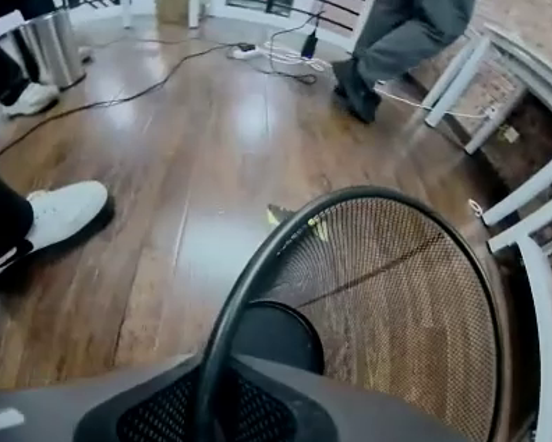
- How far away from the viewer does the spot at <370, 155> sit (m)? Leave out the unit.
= 0.645
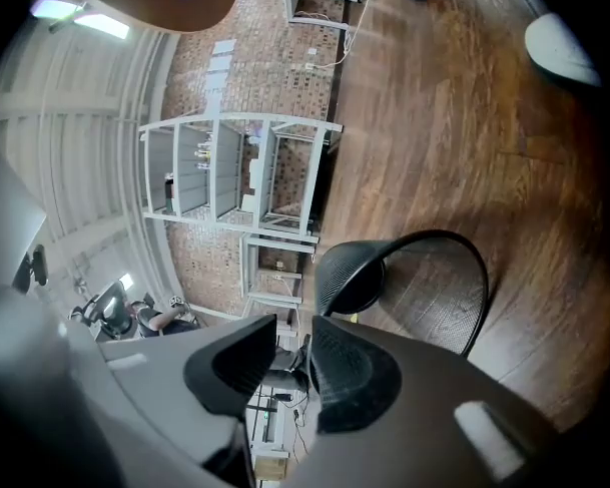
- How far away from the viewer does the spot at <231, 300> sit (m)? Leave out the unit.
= 2.436
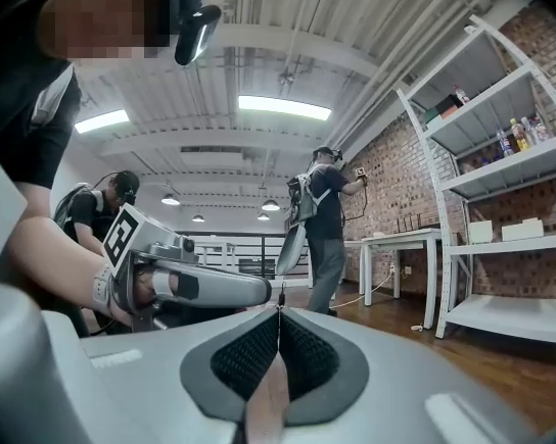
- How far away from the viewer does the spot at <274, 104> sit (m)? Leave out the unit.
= 1.601
